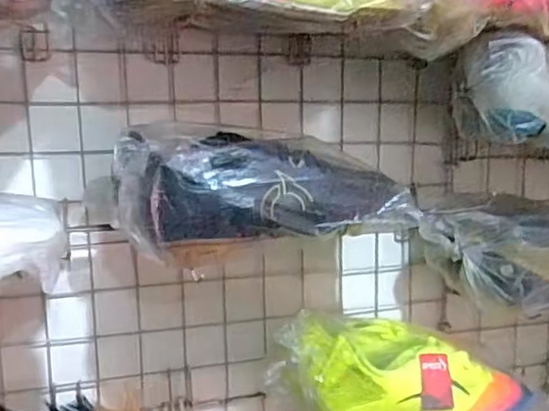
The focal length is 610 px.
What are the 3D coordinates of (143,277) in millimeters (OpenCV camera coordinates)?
(-149, 82, 696)

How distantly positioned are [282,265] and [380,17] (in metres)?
0.326

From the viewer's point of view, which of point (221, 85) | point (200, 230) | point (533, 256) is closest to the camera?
point (200, 230)

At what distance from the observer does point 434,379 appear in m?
0.609

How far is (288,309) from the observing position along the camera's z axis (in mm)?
748

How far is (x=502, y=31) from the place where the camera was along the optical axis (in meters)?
0.595

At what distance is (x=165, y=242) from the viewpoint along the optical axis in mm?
534

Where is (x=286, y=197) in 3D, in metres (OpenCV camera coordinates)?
(0.010, -0.007, 0.546)

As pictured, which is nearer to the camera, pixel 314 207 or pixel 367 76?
pixel 314 207

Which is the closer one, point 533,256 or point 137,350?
point 533,256

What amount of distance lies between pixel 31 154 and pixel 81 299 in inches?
6.55

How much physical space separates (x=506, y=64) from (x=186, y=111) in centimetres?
33.7

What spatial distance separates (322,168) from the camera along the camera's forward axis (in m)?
0.563

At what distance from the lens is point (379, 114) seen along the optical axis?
29.49 inches

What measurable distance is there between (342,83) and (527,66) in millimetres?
211

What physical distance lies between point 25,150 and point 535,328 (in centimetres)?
70.2

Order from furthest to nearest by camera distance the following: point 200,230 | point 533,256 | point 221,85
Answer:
point 221,85 → point 533,256 → point 200,230

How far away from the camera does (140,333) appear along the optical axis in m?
0.704

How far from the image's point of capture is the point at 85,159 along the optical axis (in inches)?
26.10

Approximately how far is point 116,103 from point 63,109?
5.5cm

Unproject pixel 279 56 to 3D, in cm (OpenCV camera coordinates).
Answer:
(0.6, -17.0, 70.3)

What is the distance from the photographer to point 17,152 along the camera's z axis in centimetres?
64.2
